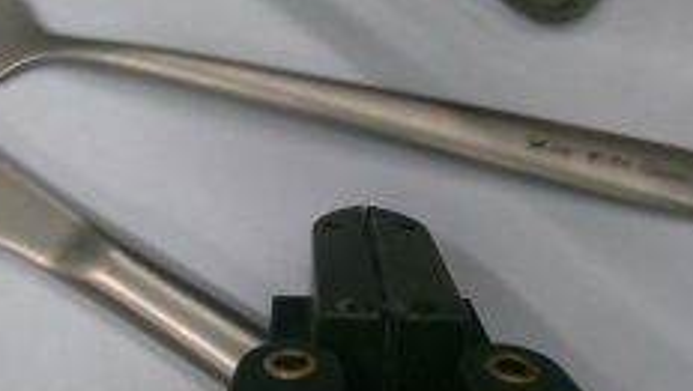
### Give the depth of the matching stainless-steel fork seen at x=294, y=97 relative to the camera. Use m. A rough figure will do. Answer in JSON.
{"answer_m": 0.12}

### the depth at the surface at x=252, y=344 in m? A rough figure will do. Answer in JSON.
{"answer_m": 0.11}

### Compute the depth of the surface at x=604, y=46 in camera coordinates. Use m. A rough figure will do. Answer in JSON.
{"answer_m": 0.13}

### Give me the depth of the surface at x=306, y=243. Use m. A rough figure will do. Answer in JSON.
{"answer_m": 0.11}

### how far away is the surface at x=201, y=261 from the camera in this shot
Use m. A rough figure will do. Answer in JSON.
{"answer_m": 0.11}

### How do the surface at x=437, y=28 and the surface at x=416, y=356 compare, which is closer to the camera? Answer in JSON.
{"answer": "surface at x=416, y=356"}

